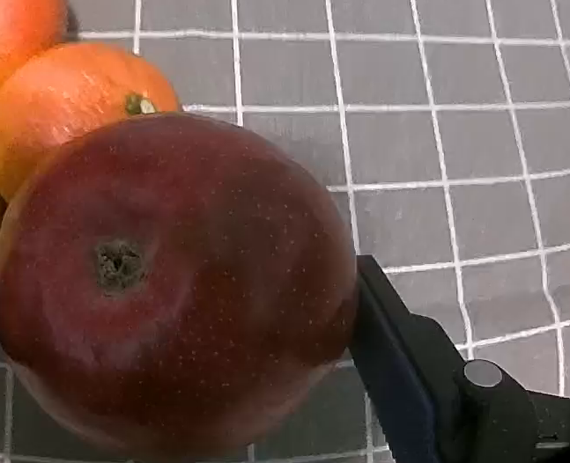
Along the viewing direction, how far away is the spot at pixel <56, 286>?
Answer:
roughly 80 mm
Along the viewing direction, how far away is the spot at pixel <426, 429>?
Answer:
roughly 76 mm
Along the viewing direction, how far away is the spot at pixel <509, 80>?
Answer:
roughly 225 mm
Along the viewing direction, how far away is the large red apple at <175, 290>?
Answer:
roughly 78 mm
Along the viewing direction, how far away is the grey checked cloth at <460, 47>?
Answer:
roughly 224 mm
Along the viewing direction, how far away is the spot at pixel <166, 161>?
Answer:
roughly 86 mm
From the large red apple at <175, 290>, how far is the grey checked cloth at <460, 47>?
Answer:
roughly 194 mm
